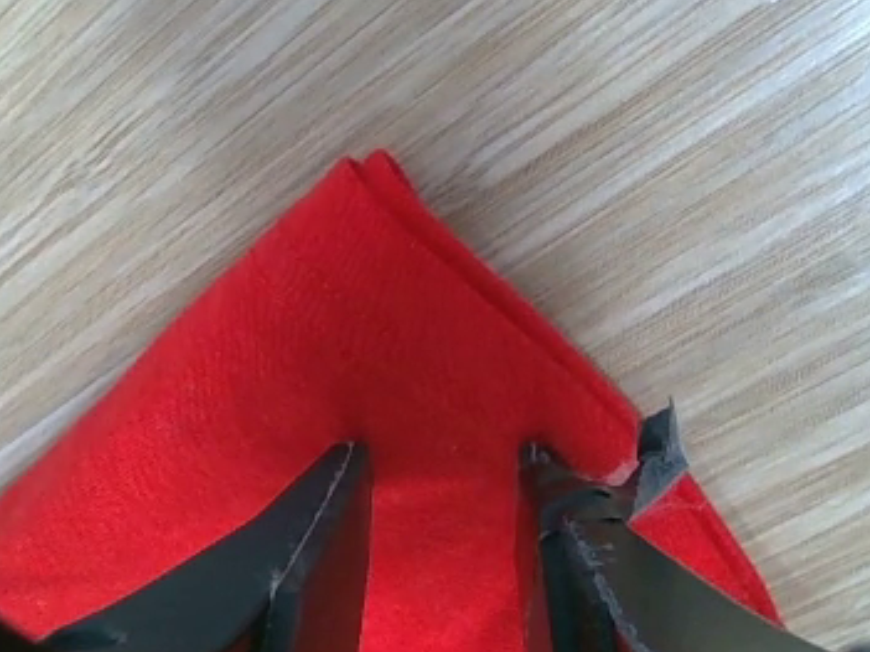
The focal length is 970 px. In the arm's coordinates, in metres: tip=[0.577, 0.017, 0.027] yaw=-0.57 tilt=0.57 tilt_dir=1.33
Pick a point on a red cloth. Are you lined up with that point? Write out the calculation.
Red cloth: pixel (358, 326)
Going straight down, the gripper lands at: (445, 460)
Error right in the image ≈ -0.013 m
Error up in the image ≈ 0.022 m
Image right, in the arm's axes = (cos(yaw), sin(yaw)) = (cos(-0.57), sin(-0.57)) = (0.842, -0.540)
Image up, in the arm's axes = (-sin(yaw), cos(yaw)) = (0.540, 0.842)
Move = error right × image right + error up × image up = -0.013 × (0.842, -0.540) + 0.022 × (0.540, 0.842) = (0.001, 0.026) m
Target = tip + move = (0.577, 0.017) + (0.001, 0.026) = (0.578, 0.043) m
Length of the move = √(0.001² + 0.026²) = 0.026 m
Lined up (within 0.02 m)? 0.026 ≥ 0.02, so no
